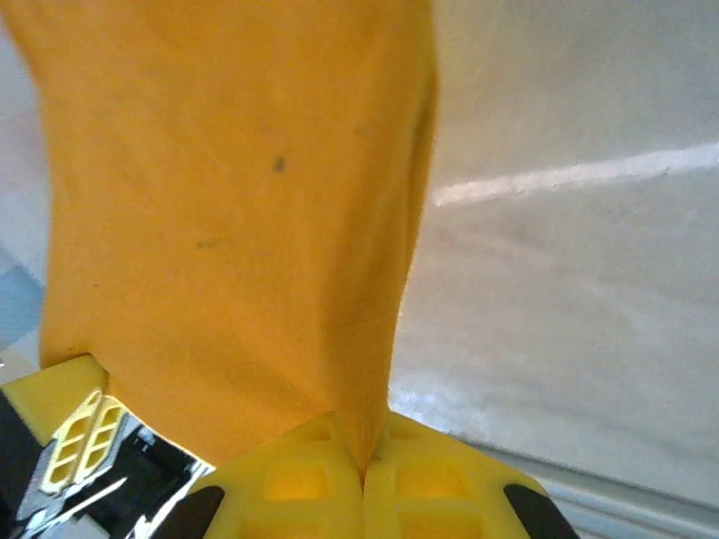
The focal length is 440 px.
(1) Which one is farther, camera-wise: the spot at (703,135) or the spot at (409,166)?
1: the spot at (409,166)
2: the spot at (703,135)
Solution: 1
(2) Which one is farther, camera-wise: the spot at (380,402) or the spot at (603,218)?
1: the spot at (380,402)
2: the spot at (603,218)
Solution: 2
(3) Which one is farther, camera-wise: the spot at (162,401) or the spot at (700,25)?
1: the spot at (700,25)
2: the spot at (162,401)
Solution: 2
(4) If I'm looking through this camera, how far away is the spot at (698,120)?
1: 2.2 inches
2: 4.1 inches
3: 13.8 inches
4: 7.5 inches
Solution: 2
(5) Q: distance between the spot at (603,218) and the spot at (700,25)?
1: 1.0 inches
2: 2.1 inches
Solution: 2
